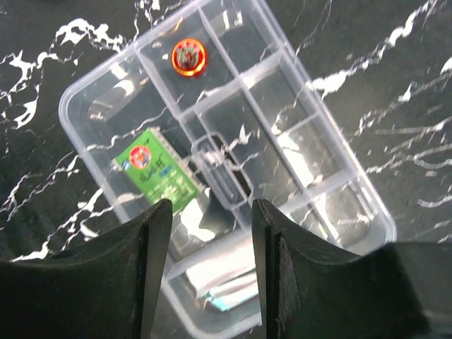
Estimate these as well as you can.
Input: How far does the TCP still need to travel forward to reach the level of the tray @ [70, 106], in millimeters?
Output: ~96 millimeters
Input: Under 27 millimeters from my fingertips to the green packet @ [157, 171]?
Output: No
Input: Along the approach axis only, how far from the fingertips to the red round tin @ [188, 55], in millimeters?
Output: ~103 millimeters
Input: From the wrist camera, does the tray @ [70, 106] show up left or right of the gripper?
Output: Left
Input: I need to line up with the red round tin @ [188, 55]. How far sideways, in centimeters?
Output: Left: 1.6 centimeters
